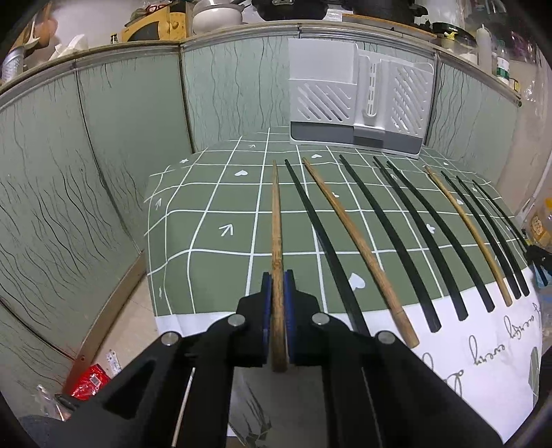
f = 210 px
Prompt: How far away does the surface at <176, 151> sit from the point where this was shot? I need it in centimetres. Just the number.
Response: 73.1

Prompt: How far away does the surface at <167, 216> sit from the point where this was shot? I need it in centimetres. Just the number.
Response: 19.4

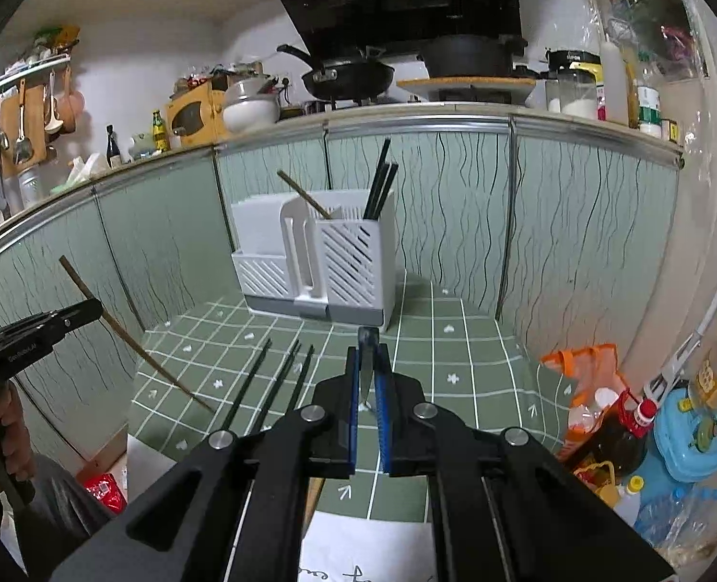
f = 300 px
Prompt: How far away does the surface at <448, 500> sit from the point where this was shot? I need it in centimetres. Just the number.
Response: 4.9

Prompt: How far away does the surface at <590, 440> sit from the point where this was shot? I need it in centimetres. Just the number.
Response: 38.7

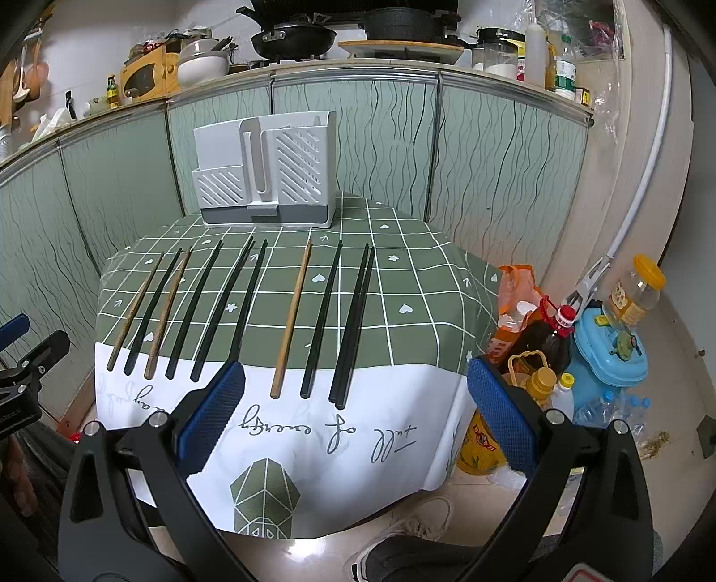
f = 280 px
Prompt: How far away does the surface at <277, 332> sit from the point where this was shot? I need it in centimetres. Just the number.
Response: 26.5

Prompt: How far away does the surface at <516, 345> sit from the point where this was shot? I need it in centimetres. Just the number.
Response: 55.2

